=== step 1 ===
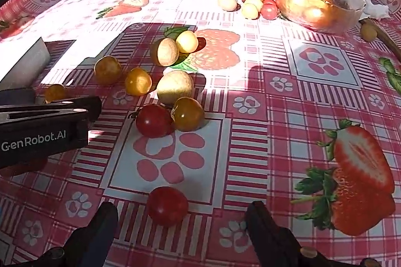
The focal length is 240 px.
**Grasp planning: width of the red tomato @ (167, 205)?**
2 cm.

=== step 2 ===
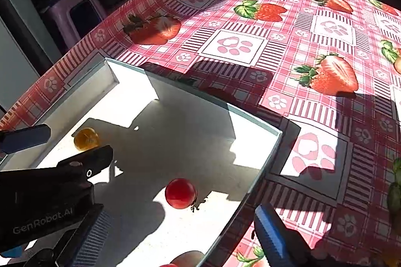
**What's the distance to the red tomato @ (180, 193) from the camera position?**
16 cm.

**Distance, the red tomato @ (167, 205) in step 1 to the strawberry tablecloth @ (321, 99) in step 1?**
15 cm.

